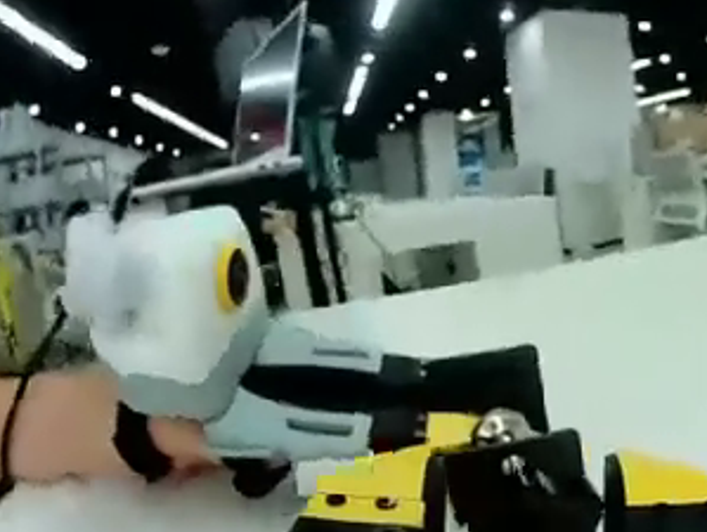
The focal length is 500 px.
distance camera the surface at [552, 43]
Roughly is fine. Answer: 4.2 metres
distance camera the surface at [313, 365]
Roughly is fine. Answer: 0.2 metres
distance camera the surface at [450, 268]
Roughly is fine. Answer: 2.2 metres
